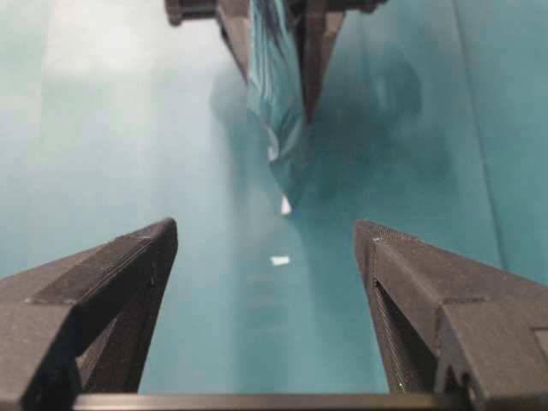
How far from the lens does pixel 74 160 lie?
0.42 meters

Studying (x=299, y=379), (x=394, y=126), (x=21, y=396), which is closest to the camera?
(x=21, y=396)

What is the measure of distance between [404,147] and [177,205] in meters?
0.18

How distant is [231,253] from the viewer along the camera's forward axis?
1.307ft

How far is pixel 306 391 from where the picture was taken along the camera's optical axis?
1.212ft

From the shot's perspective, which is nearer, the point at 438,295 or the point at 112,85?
the point at 438,295

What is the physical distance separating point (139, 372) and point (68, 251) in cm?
29.0

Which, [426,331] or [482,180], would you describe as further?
[482,180]

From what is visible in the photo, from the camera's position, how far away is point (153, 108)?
1.424 ft

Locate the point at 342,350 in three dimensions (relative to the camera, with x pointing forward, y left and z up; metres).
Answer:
(0.377, -0.049, -0.093)

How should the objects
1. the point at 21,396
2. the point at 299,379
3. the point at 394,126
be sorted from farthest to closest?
1. the point at 394,126
2. the point at 299,379
3. the point at 21,396

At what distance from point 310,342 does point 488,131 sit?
212 millimetres

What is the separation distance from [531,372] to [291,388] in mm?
308

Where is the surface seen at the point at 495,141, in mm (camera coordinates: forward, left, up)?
(425, -172, 55)

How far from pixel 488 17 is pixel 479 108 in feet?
0.28

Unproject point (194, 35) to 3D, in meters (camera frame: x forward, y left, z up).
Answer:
(0.454, 0.062, 0.145)

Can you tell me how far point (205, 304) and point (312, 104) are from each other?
15.5 centimetres

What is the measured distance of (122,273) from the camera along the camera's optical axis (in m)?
0.12

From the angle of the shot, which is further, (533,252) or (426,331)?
(533,252)

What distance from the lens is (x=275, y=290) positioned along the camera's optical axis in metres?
0.39

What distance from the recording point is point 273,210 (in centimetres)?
40.8

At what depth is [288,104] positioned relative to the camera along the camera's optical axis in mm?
286

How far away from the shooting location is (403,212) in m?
0.41
